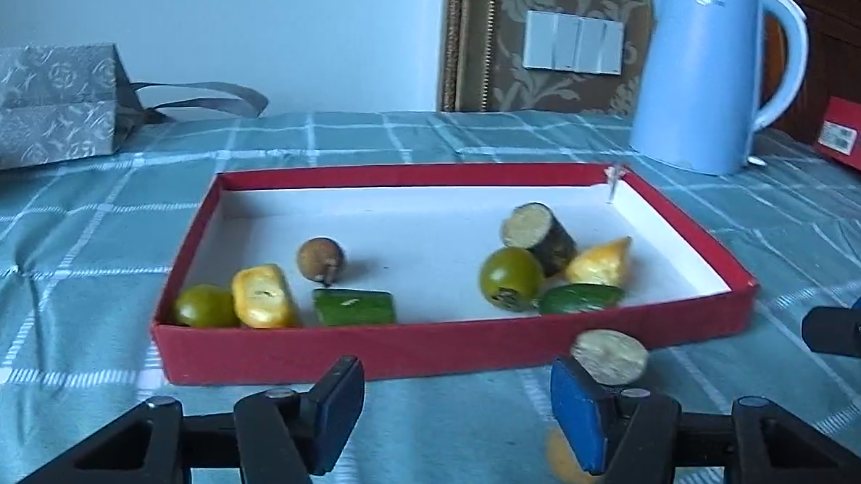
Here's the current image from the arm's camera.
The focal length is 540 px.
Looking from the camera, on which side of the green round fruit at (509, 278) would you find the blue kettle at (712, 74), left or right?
Right
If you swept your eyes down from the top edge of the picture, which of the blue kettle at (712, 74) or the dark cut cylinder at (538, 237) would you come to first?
The blue kettle
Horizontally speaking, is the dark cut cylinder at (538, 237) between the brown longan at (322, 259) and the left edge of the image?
No
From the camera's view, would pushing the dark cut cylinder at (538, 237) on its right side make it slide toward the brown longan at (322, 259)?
Yes
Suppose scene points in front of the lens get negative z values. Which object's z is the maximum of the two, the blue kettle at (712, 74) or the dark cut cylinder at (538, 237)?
The dark cut cylinder
